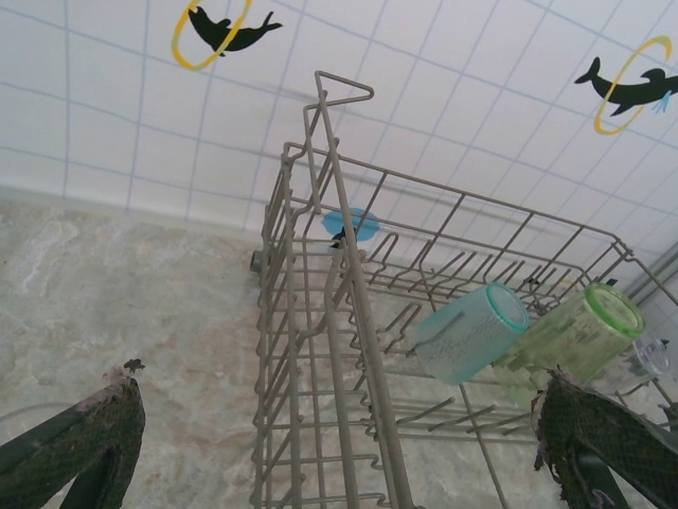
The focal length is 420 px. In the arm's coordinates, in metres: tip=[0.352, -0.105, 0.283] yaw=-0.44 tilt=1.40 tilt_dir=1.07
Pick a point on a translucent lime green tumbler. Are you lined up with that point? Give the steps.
Translucent lime green tumbler: at (591, 328)
Going straight down, the gripper lands: below the image
Offset right in the image ≈ 0.287 m
Offset up in the image ≈ 0.208 m
Image right, in the arm's axes = (cos(yaw), sin(yaw)) = (cos(-0.44), sin(-0.44)) = (0.905, -0.426)
Image up, in the arm's axes = (-sin(yaw), cos(yaw)) = (0.426, 0.905)
Move = offset right × image right + offset up × image up = 0.287 × (0.905, -0.426) + 0.208 × (0.426, 0.905) = (0.348, 0.066) m
New position = tip + move = (0.352, -0.105) + (0.348, 0.066) = (0.700, -0.039) m
Length of the move = √(0.348² + 0.066²) = 0.354 m
Lined up (within 0.02 m)? 0.354 ≥ 0.02, so no
